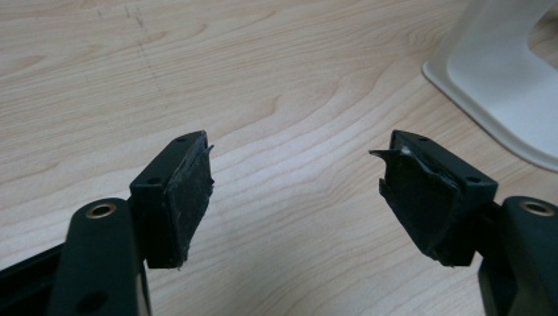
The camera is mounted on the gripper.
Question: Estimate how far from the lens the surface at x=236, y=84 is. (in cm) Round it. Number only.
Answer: 20

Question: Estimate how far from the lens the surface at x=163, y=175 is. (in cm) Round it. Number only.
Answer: 8

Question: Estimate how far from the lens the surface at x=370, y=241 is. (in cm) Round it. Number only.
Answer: 15

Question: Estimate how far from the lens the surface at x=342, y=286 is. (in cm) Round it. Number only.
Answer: 14

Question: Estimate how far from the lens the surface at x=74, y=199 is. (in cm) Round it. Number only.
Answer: 14

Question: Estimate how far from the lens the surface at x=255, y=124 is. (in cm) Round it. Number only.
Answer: 18

